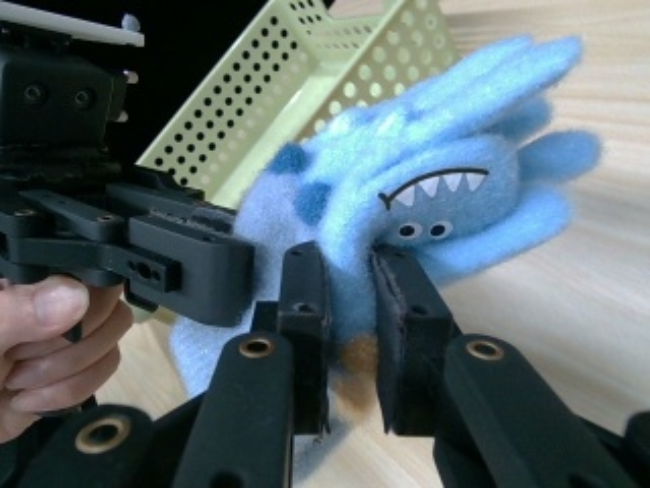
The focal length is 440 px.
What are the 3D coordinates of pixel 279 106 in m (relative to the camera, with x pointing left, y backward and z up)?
(0.049, -0.464, 0.145)

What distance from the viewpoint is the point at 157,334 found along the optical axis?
38.8cm

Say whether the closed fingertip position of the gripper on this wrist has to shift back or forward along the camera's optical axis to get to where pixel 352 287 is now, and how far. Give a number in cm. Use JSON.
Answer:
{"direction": "back", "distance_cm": 2.3}

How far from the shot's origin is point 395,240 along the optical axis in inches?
3.78

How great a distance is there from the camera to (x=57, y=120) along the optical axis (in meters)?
0.173

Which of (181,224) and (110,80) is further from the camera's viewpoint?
(110,80)

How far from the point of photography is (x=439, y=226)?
0.095m

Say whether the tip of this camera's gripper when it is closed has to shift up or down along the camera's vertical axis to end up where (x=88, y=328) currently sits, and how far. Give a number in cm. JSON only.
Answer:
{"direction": "down", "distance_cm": 2.9}

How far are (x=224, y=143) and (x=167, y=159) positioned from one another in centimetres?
6.1

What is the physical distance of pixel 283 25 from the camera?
43.8 centimetres

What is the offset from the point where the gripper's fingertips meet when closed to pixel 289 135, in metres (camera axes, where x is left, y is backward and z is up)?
(0.038, -0.324, 0.114)

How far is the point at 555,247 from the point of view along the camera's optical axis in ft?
0.726

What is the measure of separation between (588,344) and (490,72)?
14.9 centimetres

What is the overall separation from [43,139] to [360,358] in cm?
16.1

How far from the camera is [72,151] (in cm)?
18.1

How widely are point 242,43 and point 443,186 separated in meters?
0.394

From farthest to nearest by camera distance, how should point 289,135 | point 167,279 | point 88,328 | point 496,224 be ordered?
point 289,135 > point 88,328 > point 167,279 > point 496,224

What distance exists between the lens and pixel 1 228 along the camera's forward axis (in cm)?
12.6

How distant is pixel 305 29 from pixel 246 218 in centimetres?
38.0

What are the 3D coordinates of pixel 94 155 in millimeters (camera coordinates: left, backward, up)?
(102, -188, 39)

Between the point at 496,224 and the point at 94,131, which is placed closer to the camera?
the point at 496,224

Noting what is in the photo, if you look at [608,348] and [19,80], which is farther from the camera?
[608,348]

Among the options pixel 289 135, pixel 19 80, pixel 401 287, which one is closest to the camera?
pixel 401 287

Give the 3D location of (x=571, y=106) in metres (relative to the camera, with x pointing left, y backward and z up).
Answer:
(-0.141, -0.261, 0.079)

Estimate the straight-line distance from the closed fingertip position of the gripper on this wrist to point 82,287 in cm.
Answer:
9.3

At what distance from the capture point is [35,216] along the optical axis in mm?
127

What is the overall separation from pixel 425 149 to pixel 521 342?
150 mm
